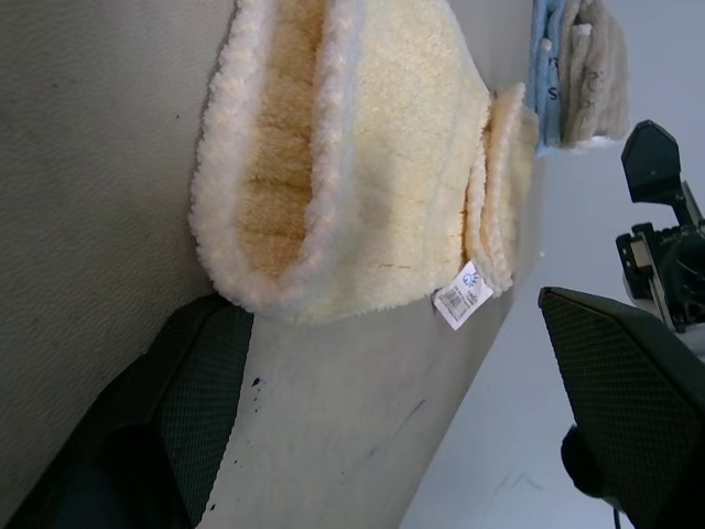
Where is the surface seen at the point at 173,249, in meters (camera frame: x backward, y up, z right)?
(-0.079, 0.003, -0.033)

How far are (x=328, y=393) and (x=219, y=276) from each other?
0.245 ft

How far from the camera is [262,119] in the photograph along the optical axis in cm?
8.3

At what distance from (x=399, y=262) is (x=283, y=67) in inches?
2.62

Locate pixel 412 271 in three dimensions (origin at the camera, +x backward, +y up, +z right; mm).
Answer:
(-145, -2, 20)

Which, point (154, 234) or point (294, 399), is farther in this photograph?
point (294, 399)

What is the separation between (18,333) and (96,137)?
3.1 centimetres

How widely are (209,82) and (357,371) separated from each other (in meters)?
0.112

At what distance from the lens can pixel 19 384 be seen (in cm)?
6.2

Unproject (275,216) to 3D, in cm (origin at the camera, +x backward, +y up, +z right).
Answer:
(-8.4, 1.0, -1.5)

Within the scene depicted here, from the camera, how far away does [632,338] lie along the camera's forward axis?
6.8 centimetres

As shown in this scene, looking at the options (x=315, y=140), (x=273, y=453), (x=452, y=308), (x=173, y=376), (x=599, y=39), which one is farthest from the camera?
(x=599, y=39)

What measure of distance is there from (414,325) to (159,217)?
0.152 metres

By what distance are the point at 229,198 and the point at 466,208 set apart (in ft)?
0.500

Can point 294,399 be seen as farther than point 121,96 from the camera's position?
Yes

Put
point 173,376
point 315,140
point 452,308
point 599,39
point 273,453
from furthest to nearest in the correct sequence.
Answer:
point 599,39
point 452,308
point 273,453
point 315,140
point 173,376

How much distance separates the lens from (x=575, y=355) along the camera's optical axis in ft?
0.280

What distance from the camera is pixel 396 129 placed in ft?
0.384

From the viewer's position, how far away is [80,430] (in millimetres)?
56

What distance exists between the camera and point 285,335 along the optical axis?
114 mm

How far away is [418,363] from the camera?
0.720 feet

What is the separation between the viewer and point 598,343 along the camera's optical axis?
0.077 metres

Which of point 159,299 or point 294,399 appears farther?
point 294,399
